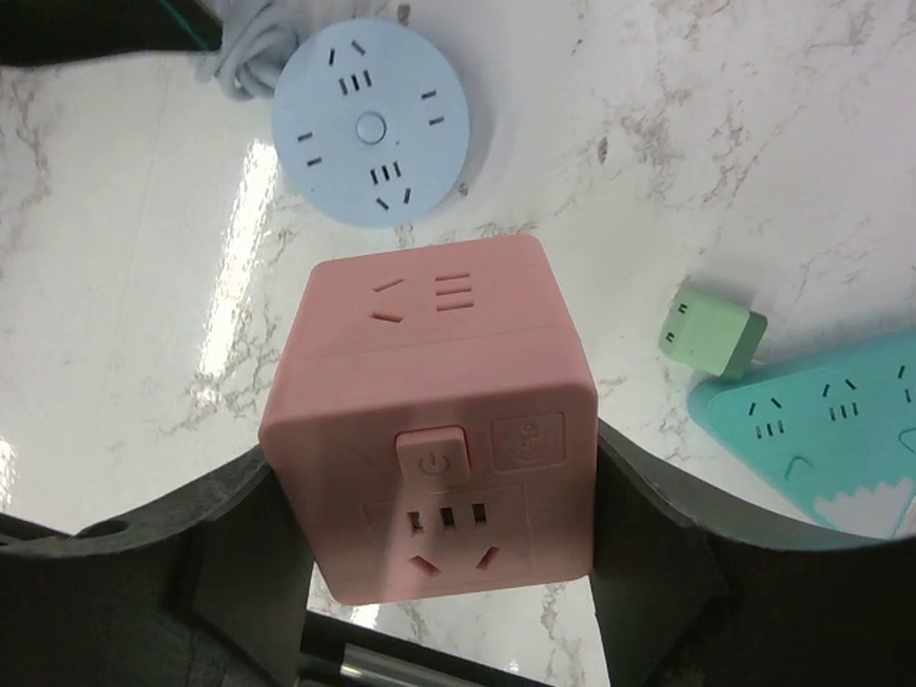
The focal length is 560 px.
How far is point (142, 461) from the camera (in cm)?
36.9
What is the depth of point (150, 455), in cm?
36.8
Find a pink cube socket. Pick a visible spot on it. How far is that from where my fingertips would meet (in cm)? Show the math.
Where the fingertips would meet: at (448, 423), depth ≈ 14.9 cm
Pink cube socket: at (431, 422), depth ≈ 9.7 cm
Ahead = object depth − fingertip depth = 9.7 − 14.9 = -5.2 cm
Right of the fingertips ≈ -0.2 cm
Down from the fingertips ≈ -0.7 cm
Total distance = √(ahead² + right² + down²) = √((-5.2)² + (-0.2)² + (-0.7)²) = 5.3 cm
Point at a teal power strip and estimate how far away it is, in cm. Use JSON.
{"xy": [822, 425], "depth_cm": 31.7}
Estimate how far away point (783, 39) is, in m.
0.29
